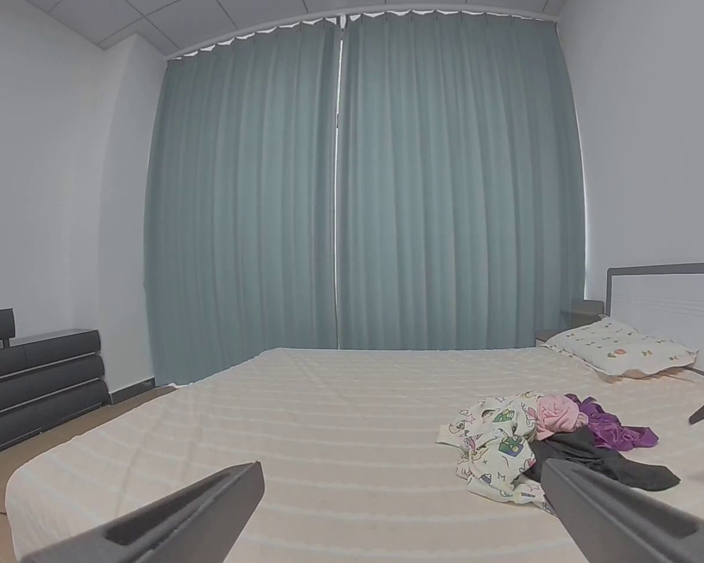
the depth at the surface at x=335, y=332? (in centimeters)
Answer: about 202.8 centimeters
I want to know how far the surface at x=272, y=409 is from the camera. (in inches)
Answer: about 33.1 inches
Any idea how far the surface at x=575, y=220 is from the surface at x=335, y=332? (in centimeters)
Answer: about 181.1 centimeters
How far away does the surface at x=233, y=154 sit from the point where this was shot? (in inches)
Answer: about 86.6 inches
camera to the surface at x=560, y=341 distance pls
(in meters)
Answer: about 1.318 meters
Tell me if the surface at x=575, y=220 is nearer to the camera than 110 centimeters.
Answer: no
